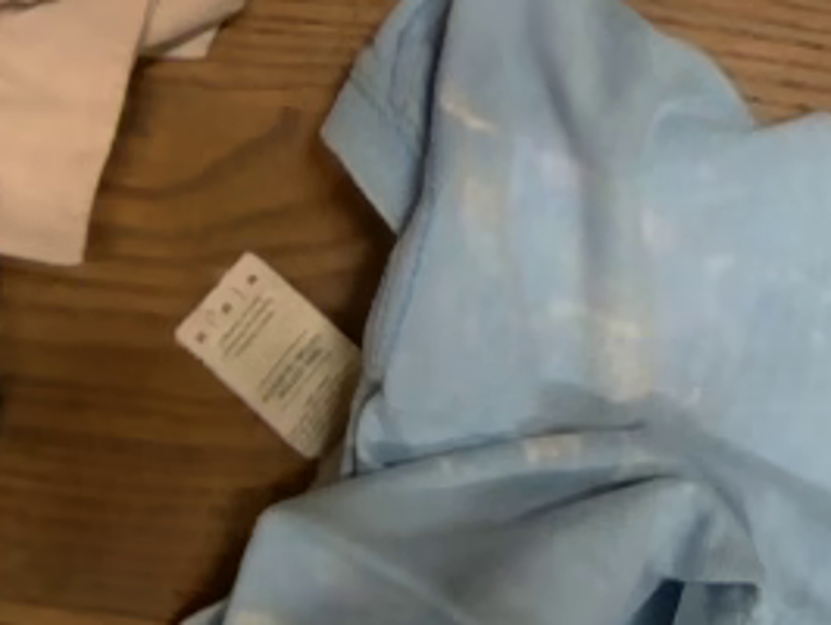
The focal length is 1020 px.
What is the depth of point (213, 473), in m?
0.232
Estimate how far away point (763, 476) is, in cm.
23.4
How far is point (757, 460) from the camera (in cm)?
23.8
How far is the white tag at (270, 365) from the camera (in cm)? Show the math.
Real span ≈ 2.6 cm
Endpoints: (240, 399), (319, 314)
Span in pixels = √((319 - 240)² + (399 - 314)²) = 116 px
Depth = focal length · real span / span in pixels = 1020 · 2.6 / 116 = 22.9 cm
